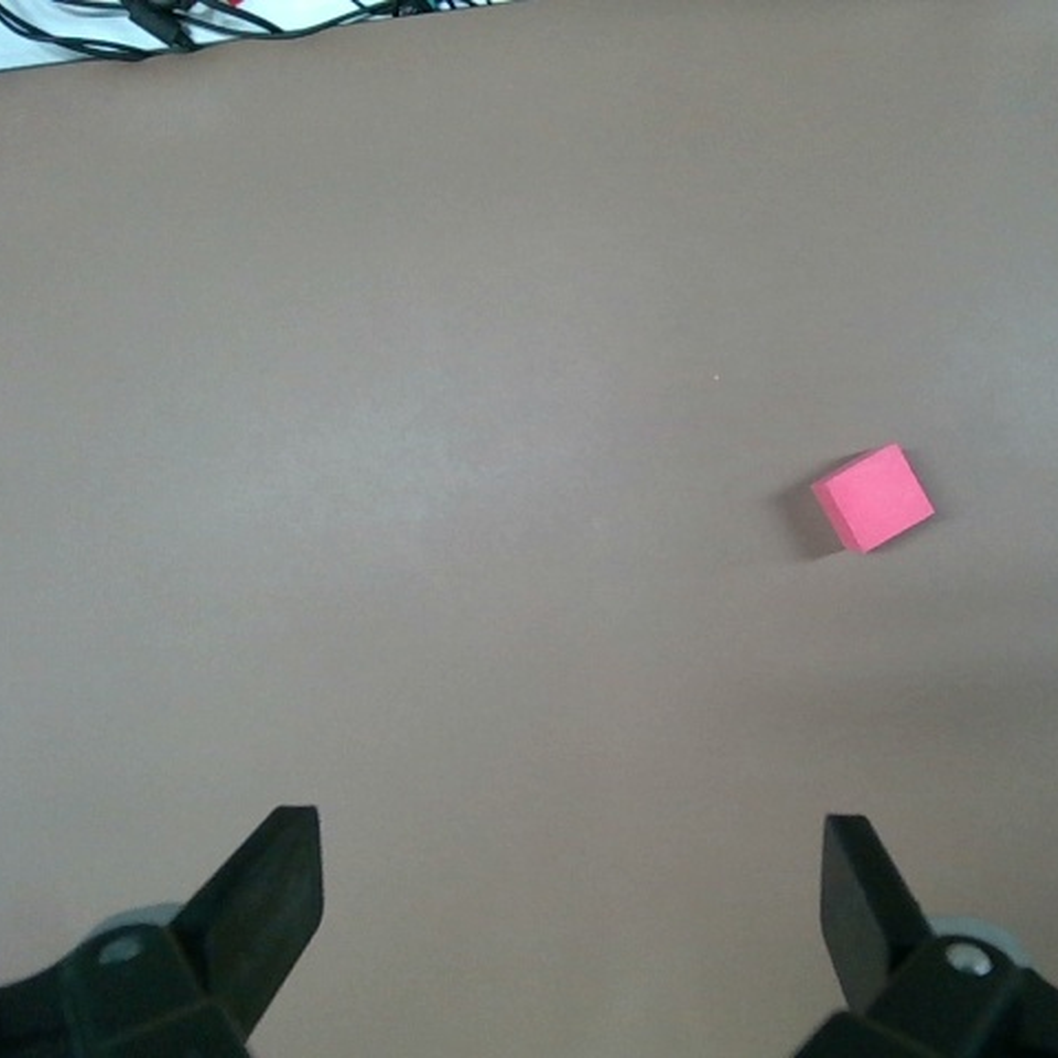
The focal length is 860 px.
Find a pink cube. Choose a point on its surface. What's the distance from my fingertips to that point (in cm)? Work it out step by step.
Where the fingertips would meet: pixel (572, 861), depth ≈ 16.4 cm
Pink cube: pixel (871, 497), depth ≈ 61.8 cm
Ahead = object depth - fingertip depth = 61.8 - 16.4 = 45.4 cm
Right of the fingertips ≈ 18.8 cm
Down from the fingertips ≈ -9.2 cm
Distance = √(ahead² + right² + down²) = √(45.4² + 18.8² + (-9.2)²) = 50.0 cm
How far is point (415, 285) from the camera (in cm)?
68.7
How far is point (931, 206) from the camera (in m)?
0.667
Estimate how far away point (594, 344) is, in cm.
68.2
